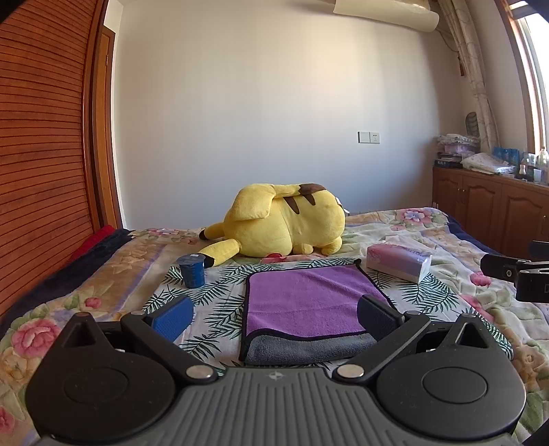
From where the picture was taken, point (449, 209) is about one hundred fifty-nine centimetres away.
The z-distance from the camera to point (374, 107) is one hundred sixty centimetres.
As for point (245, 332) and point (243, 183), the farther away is point (243, 183).
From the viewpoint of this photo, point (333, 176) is one hundred seventy-five centimetres away.
